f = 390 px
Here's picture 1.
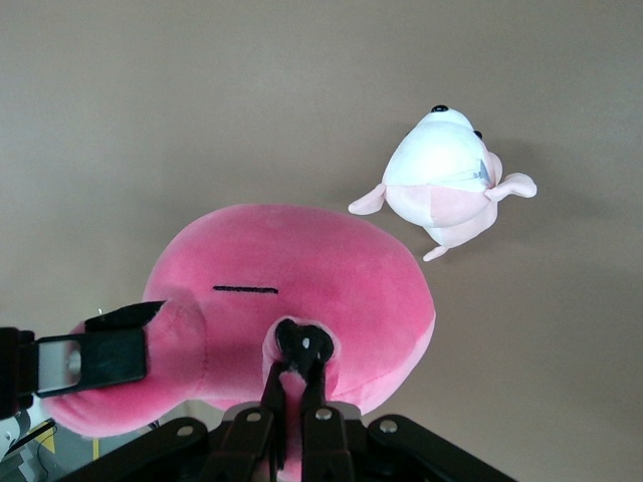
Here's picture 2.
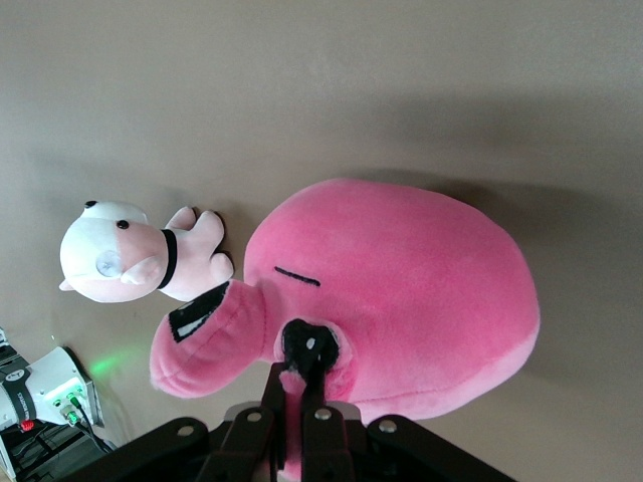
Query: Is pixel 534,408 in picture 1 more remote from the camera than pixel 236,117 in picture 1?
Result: No
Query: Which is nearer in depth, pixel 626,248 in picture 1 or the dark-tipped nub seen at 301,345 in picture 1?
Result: dark-tipped nub seen at 301,345 in picture 1
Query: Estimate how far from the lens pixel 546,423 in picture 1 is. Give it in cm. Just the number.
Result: 50.3
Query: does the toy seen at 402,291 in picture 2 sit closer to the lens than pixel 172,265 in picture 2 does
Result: Yes
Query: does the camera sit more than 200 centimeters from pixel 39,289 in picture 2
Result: No
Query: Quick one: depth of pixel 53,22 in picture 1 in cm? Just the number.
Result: 78.8
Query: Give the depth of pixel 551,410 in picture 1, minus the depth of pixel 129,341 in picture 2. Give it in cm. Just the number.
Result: -29.1
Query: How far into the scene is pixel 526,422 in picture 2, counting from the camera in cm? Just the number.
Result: 33.8
